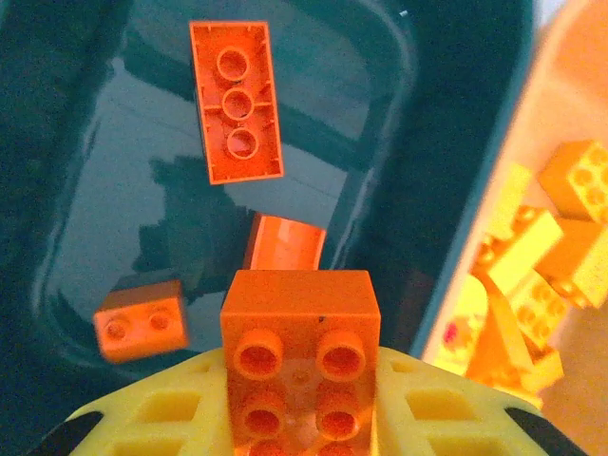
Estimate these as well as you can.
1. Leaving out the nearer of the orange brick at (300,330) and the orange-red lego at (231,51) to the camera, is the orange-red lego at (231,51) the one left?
Yes
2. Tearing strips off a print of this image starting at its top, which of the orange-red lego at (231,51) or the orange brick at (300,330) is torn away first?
The orange-red lego
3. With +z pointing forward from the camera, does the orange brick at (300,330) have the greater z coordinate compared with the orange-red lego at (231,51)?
No
